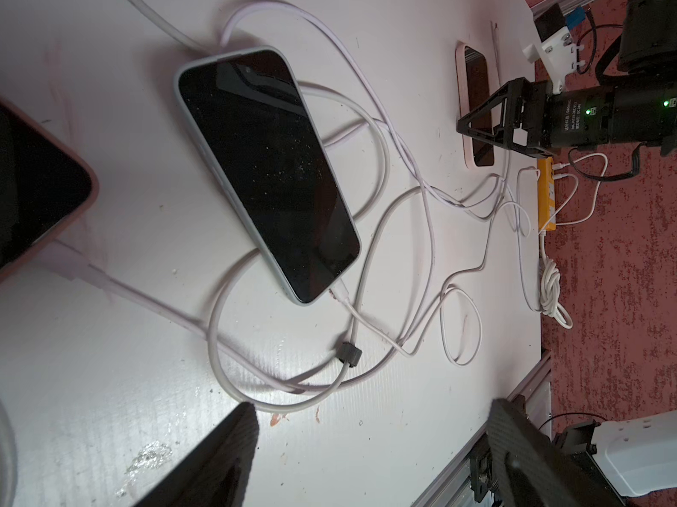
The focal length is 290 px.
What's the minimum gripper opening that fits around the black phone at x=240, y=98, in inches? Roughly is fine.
3 inches
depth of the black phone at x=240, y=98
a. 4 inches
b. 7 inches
b
